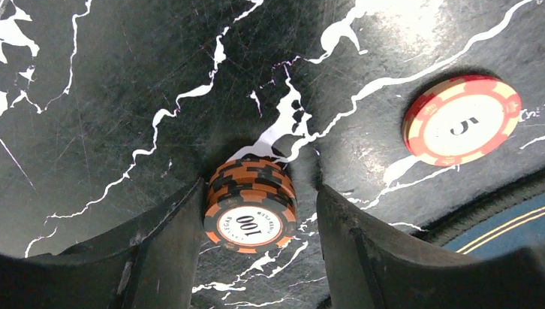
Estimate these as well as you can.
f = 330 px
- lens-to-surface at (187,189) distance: 13.3 cm.
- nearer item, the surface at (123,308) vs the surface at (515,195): The surface at (123,308).
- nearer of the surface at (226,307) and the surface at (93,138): The surface at (93,138).
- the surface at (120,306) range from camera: 6.6 cm.
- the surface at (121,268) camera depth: 6.6 cm.
